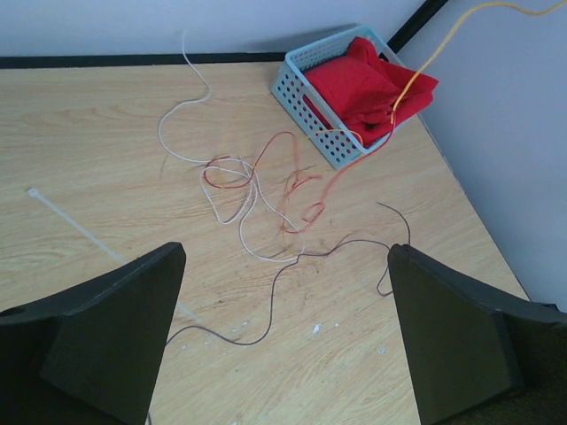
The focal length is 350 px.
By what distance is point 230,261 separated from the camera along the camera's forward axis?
45.9cm

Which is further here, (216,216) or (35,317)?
(216,216)

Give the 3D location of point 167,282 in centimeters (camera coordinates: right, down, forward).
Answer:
(-4.3, 2.6, 12.9)

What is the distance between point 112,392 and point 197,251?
36.0cm

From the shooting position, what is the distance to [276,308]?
464 mm

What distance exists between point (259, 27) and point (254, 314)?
48.7cm

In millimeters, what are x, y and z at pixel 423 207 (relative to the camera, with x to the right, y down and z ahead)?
(284, -12, 701)

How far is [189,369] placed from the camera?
0.38 metres

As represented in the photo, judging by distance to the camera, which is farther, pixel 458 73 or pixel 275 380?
pixel 458 73

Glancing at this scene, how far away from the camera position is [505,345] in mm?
68

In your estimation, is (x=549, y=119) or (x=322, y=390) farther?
(x=549, y=119)

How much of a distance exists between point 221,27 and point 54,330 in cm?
60.3

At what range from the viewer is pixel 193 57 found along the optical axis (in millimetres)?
581

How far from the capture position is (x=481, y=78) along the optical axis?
76.7 cm

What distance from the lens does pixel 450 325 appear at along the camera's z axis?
3.61 inches

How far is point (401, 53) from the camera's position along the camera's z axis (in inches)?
35.07

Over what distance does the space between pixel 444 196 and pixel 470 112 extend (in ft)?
0.73
